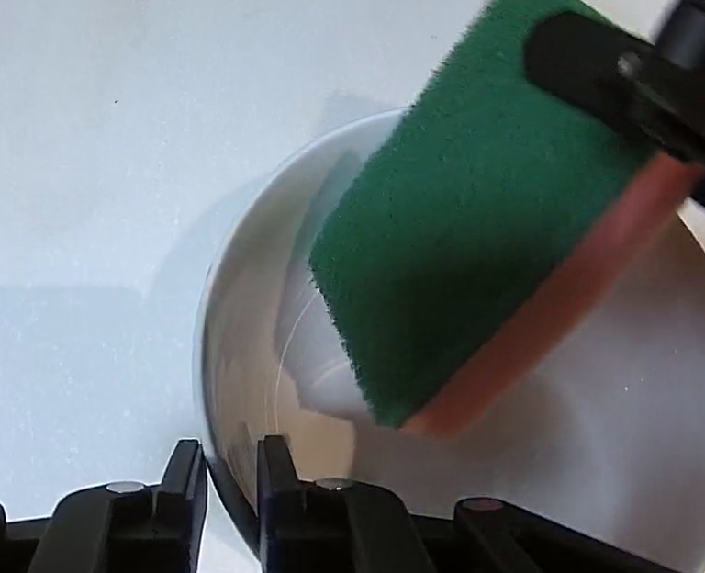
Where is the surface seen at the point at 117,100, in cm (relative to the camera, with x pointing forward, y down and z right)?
(26.9, -7.9, -9.7)

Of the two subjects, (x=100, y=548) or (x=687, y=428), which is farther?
(x=687, y=428)

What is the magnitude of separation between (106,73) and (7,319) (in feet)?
0.393

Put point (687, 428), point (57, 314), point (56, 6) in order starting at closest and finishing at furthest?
point (687, 428)
point (57, 314)
point (56, 6)

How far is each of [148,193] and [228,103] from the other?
0.055m

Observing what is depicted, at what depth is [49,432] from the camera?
206 mm

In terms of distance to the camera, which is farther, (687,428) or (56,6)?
(56,6)

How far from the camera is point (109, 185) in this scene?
0.250 metres

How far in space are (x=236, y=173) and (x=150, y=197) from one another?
0.035 m

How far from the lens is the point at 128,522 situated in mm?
97

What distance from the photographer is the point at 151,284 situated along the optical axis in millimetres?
235

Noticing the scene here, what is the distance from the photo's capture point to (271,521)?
0.102 m

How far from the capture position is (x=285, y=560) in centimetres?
9.8

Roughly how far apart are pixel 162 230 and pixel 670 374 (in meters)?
0.180

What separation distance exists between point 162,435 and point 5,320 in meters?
0.072

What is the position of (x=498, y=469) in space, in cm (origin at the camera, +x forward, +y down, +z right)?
(20.4, 5.6, 4.7)

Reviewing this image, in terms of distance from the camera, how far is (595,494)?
195 millimetres

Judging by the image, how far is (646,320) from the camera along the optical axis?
185 millimetres

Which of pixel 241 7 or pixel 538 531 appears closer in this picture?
pixel 538 531

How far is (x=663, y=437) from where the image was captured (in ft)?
0.598

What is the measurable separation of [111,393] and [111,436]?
0.015 meters

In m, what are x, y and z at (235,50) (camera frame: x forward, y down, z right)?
(0.290, -0.106, -0.050)

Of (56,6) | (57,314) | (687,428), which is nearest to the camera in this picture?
(687,428)
